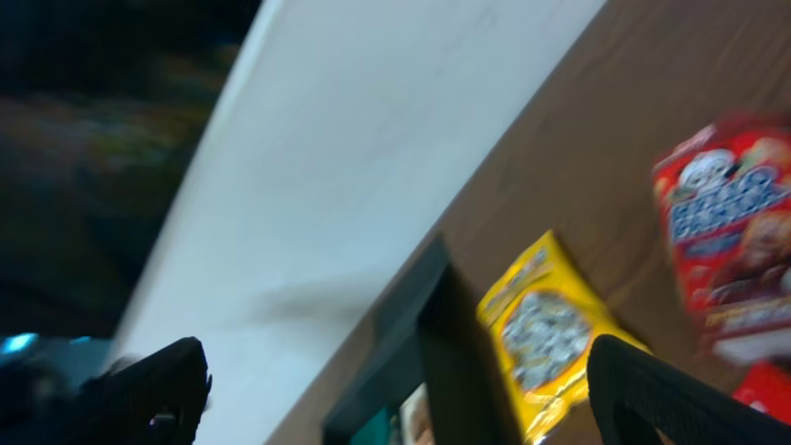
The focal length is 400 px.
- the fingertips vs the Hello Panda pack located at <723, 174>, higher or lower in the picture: Lower.
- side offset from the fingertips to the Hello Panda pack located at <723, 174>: Right by 19.8 centimetres.
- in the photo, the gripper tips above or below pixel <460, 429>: Above.
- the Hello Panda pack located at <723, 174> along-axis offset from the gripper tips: 15.7 centimetres.
